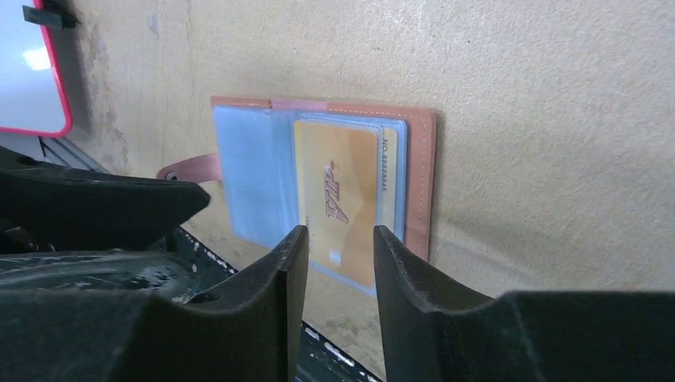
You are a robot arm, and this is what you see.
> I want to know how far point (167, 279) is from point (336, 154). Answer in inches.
approx 3.7in
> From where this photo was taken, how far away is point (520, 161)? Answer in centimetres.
It's roughly 13.0cm from the lens.
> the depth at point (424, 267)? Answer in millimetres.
Roughly 96mm.
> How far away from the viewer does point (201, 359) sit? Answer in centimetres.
Roughly 4.4cm.
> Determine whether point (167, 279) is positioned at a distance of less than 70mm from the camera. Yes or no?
no
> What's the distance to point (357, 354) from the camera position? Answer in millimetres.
It's about 228mm away.
